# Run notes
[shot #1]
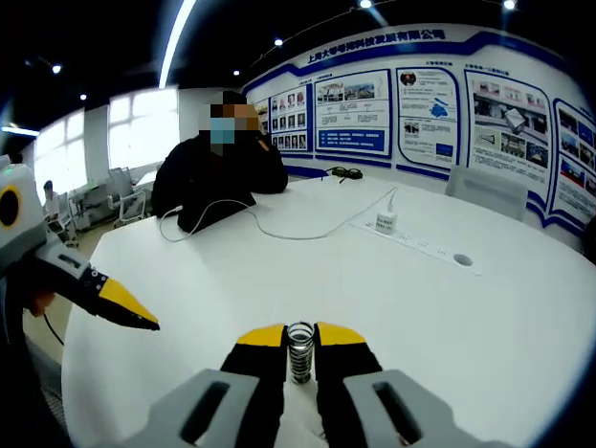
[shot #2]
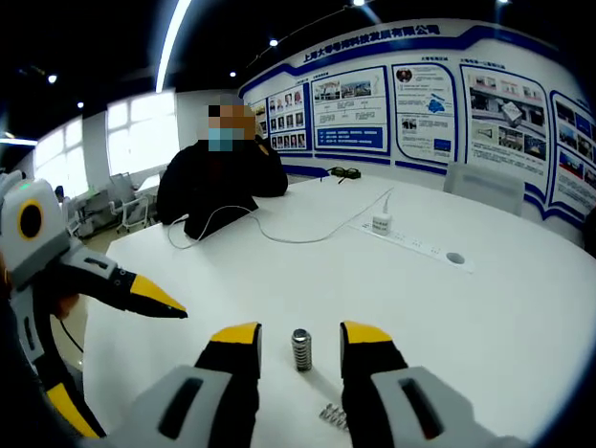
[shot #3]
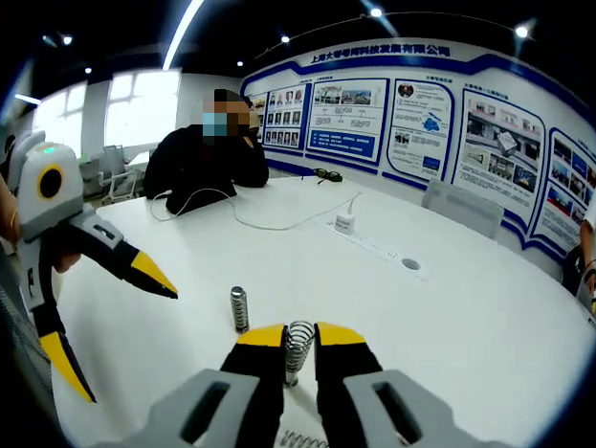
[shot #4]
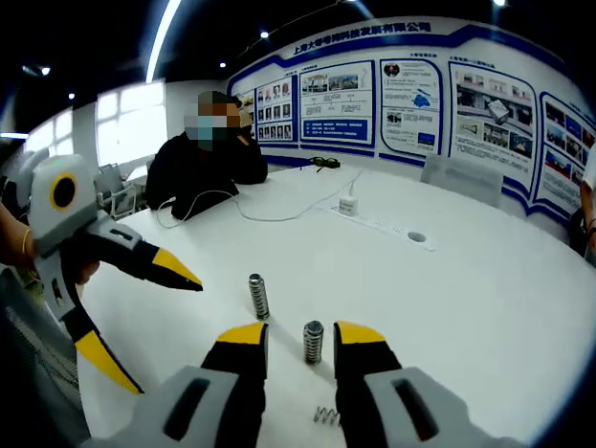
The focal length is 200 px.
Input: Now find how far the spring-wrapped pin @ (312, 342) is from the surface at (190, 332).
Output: Approximately 0.141 m.
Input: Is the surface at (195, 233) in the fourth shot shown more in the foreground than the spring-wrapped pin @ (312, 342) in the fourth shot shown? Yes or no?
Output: No.
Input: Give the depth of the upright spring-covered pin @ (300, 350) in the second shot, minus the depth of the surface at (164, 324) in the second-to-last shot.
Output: -0.031 m.
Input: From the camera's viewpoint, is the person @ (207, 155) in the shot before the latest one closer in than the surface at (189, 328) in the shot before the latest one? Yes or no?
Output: No.
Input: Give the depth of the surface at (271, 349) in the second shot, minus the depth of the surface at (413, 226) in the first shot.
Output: -0.228 m.
